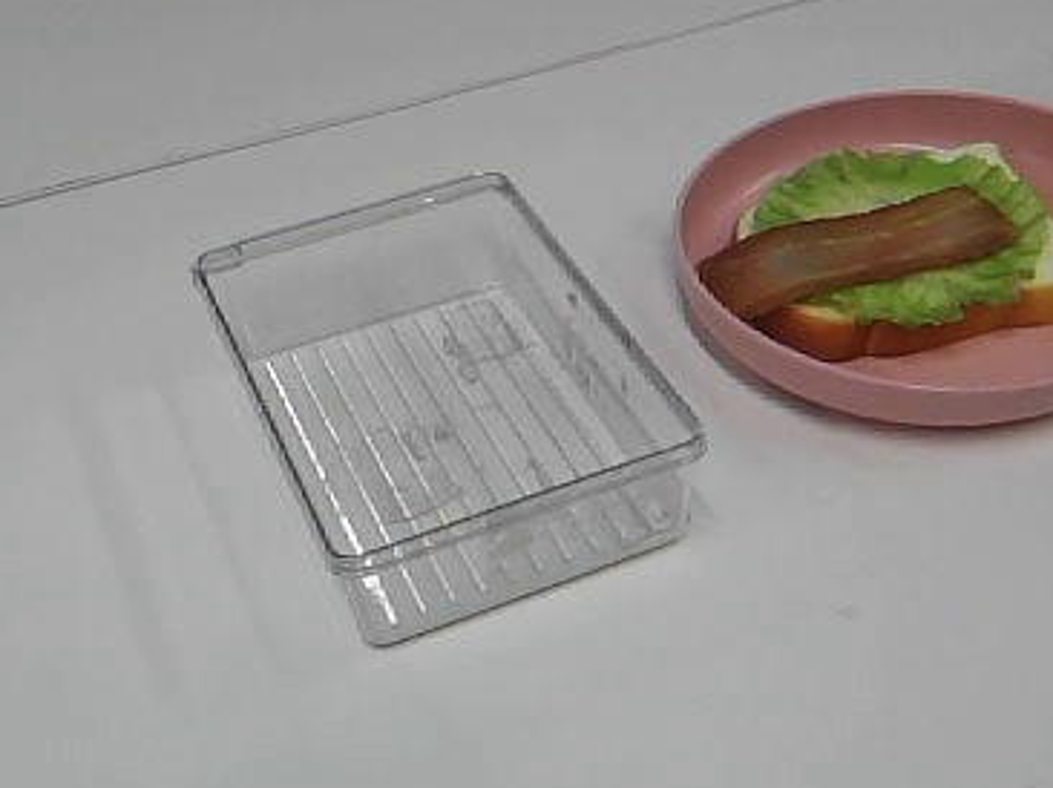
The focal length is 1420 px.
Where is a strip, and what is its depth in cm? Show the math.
Location: (783, 266)
Edge pixels: (708, 287), (1000, 210)
Size in pixels = √((1000 - 708)² + (287 - 210)²) = 302 px
True size ≈ 12.1 cm
Depth = focal length · true size / size in pixels = 1420 · 12.1 / 302 = 56.9 cm
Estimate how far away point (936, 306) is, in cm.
55.2
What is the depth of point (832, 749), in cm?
44.4
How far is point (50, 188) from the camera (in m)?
0.69
